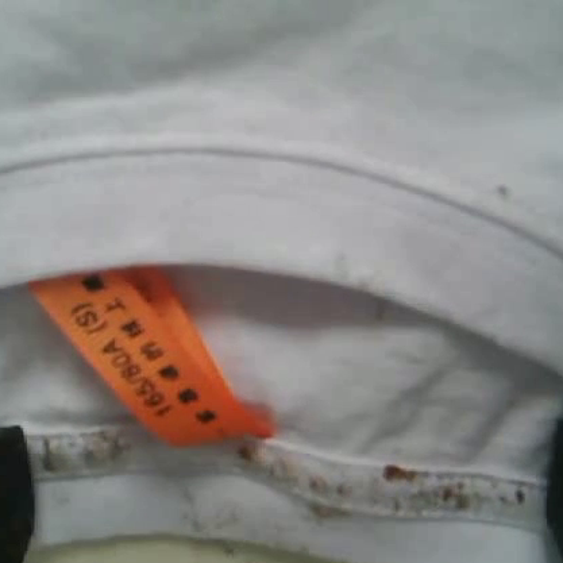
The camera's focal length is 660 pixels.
<question>quick one: gripper goes right, does it move toward the T-shirt seen at (430, 222)? Answer yes or no.</question>
<answer>Yes.</answer>
<question>Which lateral direction increases the gripper's distance from the orange tag?</question>
<answer>Right.</answer>
<question>Toward the T-shirt seen at (430, 222) in the image: is the orange tag moved up or down?</question>
<answer>Up.</answer>
